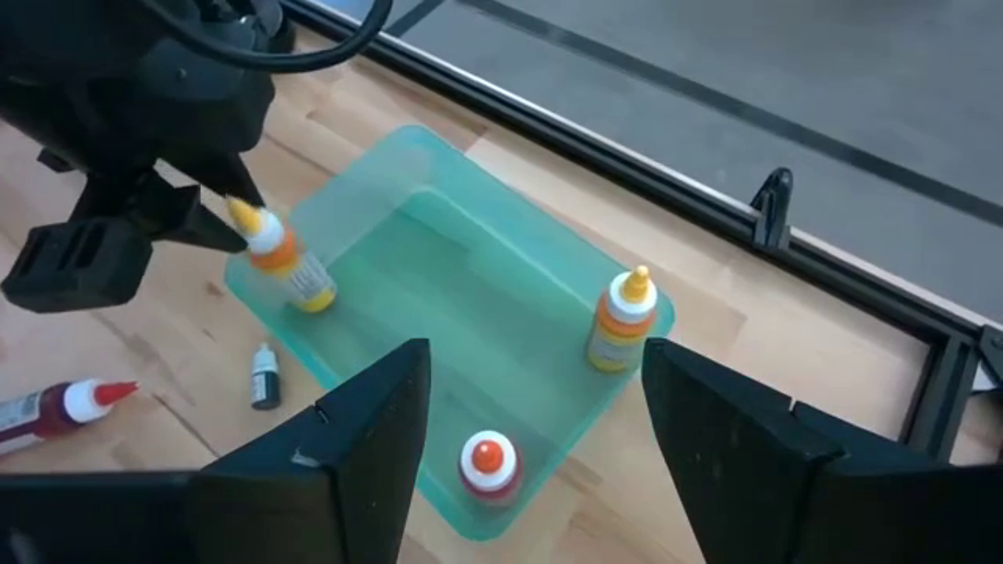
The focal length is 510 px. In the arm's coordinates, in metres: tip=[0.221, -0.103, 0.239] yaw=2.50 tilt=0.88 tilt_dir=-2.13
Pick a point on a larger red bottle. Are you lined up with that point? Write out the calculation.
Larger red bottle: pixel (43, 415)
Going straight down, the gripper lands at: (553, 501)
Error right in the image ≈ -0.340 m
Error up in the image ≈ 0.048 m
Image right, in the arm's axes = (cos(yaw), sin(yaw)) = (cos(2.50), sin(2.50)) = (-0.801, 0.598)
Image up, in the arm's axes = (-sin(yaw), cos(yaw)) = (-0.598, -0.801)
Move = error right × image right + error up × image up = -0.340 × (-0.801, 0.598) + 0.048 × (-0.598, -0.801) = (0.244, -0.242) m
Goal = tip + move = (0.221, -0.103) + (0.244, -0.242) = (0.465, -0.345) m
Distance to move = √(0.244² + (-0.242)²) = 0.344 m
Lined up (within 0.02 m)? 0.344 ≥ 0.02, so no
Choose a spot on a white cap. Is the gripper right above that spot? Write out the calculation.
White cap: pixel (267, 365)
Going straight down, the gripper lands at: (553, 501)
Error right in the image ≈ -0.202 m
Error up in the image ≈ 0.089 m
Image right, in the arm's axes = (cos(yaw), sin(yaw)) = (cos(2.50), sin(2.50)) = (-0.801, 0.598)
Image up, in the arm's axes = (-sin(yaw), cos(yaw)) = (-0.598, -0.801)
Move = error right × image right + error up × image up = -0.202 × (-0.801, 0.598) + 0.089 × (-0.598, -0.801) = (0.109, -0.192) m
Goal = tip + move = (0.221, -0.103) + (0.109, -0.192) = (0.330, -0.295) m
Distance to move = √(0.109² + (-0.192)²) = 0.221 m
Lined up (within 0.02 m)? 0.221 ≥ 0.02, so no
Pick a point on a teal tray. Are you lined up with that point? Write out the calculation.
Teal tray: pixel (461, 271)
Going straight down, the gripper lands at: (553, 501)
Error right in the image ≈ -0.067 m
Error up in the image ≈ 0.173 m
Image right, in the arm's axes = (cos(yaw), sin(yaw)) = (cos(2.50), sin(2.50)) = (-0.801, 0.598)
Image up, in the arm's axes = (-sin(yaw), cos(yaw)) = (-0.598, -0.801)
Move = error right × image right + error up × image up = -0.067 × (-0.801, 0.598) + 0.173 × (-0.598, -0.801) = (-0.050, -0.179) m
Goal = tip + move = (0.221, -0.103) + (-0.050, -0.179) = (0.171, -0.282) m
Distance to move = √((-0.050)² + (-0.179)²) = 0.186 m
Lined up (within 0.02 m)? 0.186 ≥ 0.02, so no
